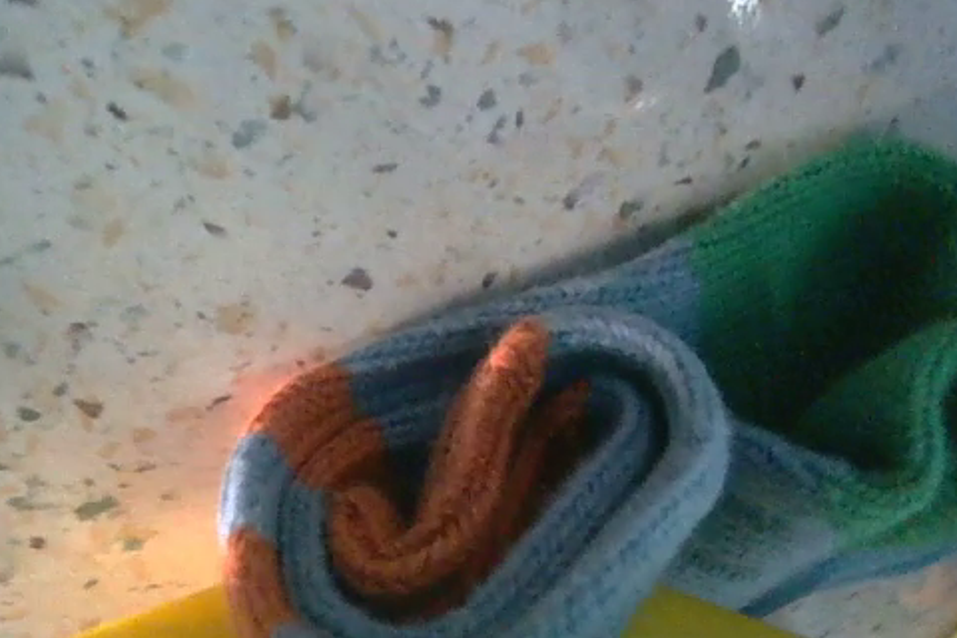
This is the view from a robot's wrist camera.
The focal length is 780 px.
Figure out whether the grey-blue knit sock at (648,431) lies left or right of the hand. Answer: From what I can see, right.
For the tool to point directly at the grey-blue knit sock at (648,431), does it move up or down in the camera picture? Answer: Up.
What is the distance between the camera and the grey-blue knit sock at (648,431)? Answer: Around 73 millimeters.
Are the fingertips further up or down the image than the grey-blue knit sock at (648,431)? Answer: The fingertips are further down in the image.
